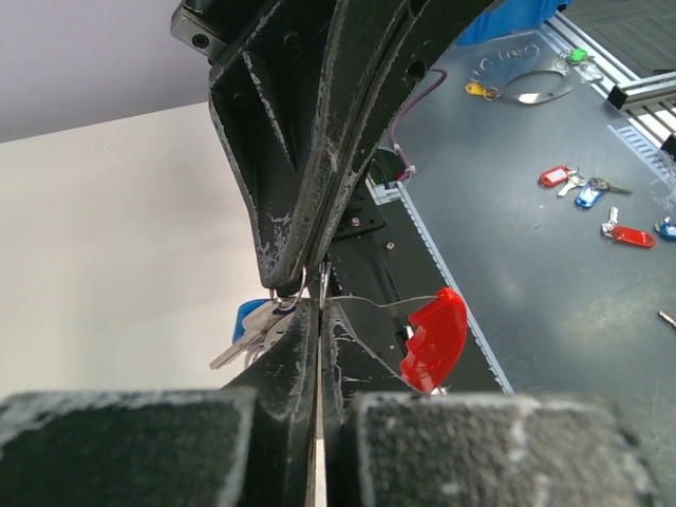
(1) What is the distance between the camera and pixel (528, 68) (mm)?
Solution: The depth is 769 millimetres.
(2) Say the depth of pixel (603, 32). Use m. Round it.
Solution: 2.35 metres or so.
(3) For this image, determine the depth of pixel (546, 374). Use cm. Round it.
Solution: I'd estimate 46 centimetres.
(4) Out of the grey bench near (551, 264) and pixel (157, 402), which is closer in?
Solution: Pixel (157, 402), by the look of it.
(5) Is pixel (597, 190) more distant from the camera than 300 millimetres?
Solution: yes
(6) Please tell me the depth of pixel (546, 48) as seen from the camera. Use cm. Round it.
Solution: Close to 80 centimetres.
